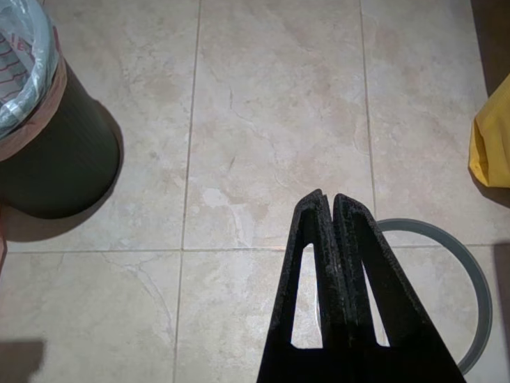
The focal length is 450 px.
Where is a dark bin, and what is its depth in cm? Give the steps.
Position in the image: (53, 179)
Opposite edges: (3, 203), (102, 115)
Size in pixels = √((102 - 3)² + (203 - 115)²) = 132 px
Actual size ≈ 18.3 cm
Depth = focal length × actual size / size in pixels = 450 × 18.3 / 132 = 62.4 cm
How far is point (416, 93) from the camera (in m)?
0.776
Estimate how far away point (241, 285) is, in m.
0.685
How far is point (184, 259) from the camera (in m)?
0.698
